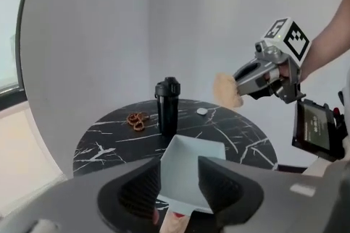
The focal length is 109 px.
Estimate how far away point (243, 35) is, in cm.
70.7
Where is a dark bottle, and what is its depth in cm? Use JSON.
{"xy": [167, 106], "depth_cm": 36.4}
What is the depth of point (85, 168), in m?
0.23
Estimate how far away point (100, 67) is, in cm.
65.5
